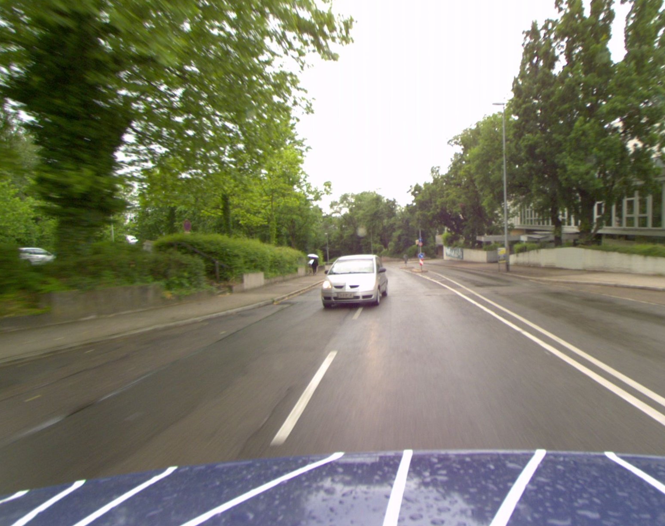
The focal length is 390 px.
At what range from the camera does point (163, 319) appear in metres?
11.3

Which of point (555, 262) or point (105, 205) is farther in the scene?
point (555, 262)

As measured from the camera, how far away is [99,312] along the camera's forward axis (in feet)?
35.5

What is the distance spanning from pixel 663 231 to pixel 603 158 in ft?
32.9

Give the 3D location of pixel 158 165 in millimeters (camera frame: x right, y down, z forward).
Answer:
(-6182, -3641, 16116)

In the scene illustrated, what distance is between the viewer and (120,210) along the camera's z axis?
36.8 feet

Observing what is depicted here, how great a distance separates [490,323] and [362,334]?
9.37 ft

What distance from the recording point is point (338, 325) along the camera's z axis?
9.41 m

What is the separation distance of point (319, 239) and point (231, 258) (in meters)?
22.1

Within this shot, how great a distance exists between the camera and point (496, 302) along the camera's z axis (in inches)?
455

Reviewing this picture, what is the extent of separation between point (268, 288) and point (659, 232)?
23323 millimetres

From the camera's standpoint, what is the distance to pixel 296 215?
35053 mm

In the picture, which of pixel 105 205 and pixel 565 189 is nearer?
pixel 105 205

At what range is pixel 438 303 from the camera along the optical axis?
11930 millimetres

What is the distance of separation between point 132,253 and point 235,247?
15.9 feet

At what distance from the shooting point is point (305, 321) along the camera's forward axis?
10455 mm

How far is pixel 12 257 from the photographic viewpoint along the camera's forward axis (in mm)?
10003

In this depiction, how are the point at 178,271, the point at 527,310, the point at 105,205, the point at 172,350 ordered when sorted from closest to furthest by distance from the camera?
1. the point at 172,350
2. the point at 527,310
3. the point at 105,205
4. the point at 178,271

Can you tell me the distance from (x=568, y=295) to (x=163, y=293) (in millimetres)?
12962

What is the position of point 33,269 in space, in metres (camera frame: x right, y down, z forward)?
(-7.15, 0.12, 11.40)

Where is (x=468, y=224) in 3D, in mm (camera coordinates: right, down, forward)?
(16673, -4709, 45103)

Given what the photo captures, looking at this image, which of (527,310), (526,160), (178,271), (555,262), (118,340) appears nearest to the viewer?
(118,340)

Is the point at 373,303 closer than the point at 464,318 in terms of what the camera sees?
No
